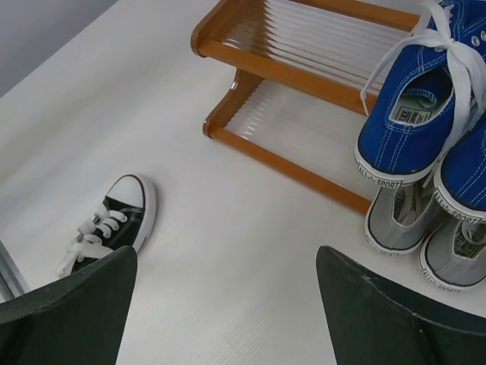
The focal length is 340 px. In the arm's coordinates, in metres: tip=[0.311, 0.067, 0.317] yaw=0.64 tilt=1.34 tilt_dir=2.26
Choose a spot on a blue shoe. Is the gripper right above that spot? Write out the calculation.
Blue shoe: at (471, 176)
Where the gripper would land: (277, 333)
Error right in the image ≈ 0.157 m
Error up in the image ≈ 0.077 m
Image right, in the arm's axes = (cos(yaw), sin(yaw)) = (cos(0.64), sin(0.64)) = (0.802, 0.597)
Image up, in the arm's axes = (-sin(yaw), cos(yaw)) = (-0.597, 0.802)
Move = error right × image right + error up × image up = 0.157 × (0.802, 0.597) + 0.077 × (-0.597, 0.802) = (0.080, 0.155) m
New position = tip + move = (0.311, 0.067) + (0.080, 0.155) = (0.391, 0.222) m
Length of the move = √(0.080² + 0.155²) = 0.174 m
Lined up (within 0.02 m)? 0.174 ≥ 0.02, so no
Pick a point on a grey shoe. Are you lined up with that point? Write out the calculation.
Grey shoe: at (462, 251)
Where the gripper would land: (277, 333)
Error right in the image ≈ 0.189 m
Error up in the image ≈ 0.060 m
Image right, in the arm's axes = (cos(yaw), sin(yaw)) = (cos(0.64), sin(0.64)) = (0.802, 0.597)
Image up, in the arm's axes = (-sin(yaw), cos(yaw)) = (-0.597, 0.802)
Move = error right × image right + error up × image up = 0.189 × (0.802, 0.597) + 0.060 × (-0.597, 0.802) = (0.116, 0.161) m
New position = tip + move = (0.311, 0.067) + (0.116, 0.161) = (0.427, 0.228) m
Length of the move = √(0.116² + 0.161²) = 0.198 m
Lined up (within 0.02 m)? 0.198 ≥ 0.02, so no
